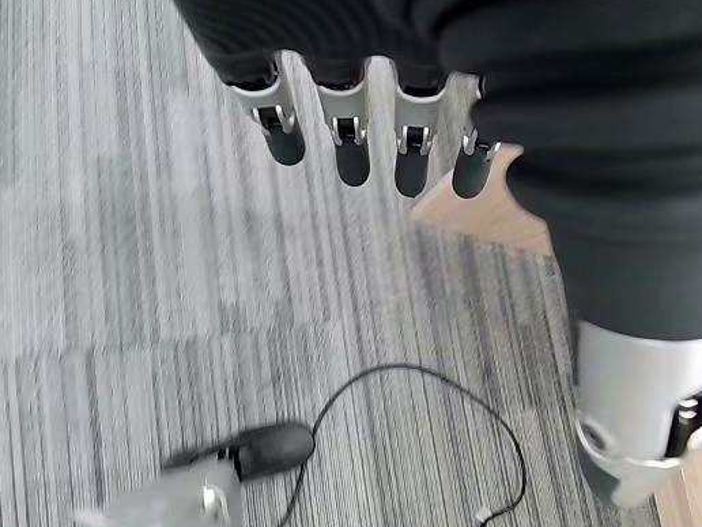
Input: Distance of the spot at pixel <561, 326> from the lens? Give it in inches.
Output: 29 inches
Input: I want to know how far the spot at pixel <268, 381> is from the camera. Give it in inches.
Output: 23 inches
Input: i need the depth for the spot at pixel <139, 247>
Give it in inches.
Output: 23 inches
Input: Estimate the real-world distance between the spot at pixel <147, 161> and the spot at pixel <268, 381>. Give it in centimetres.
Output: 35 centimetres
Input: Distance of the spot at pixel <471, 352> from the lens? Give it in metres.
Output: 0.67 metres
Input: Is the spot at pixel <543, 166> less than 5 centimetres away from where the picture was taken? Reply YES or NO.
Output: NO
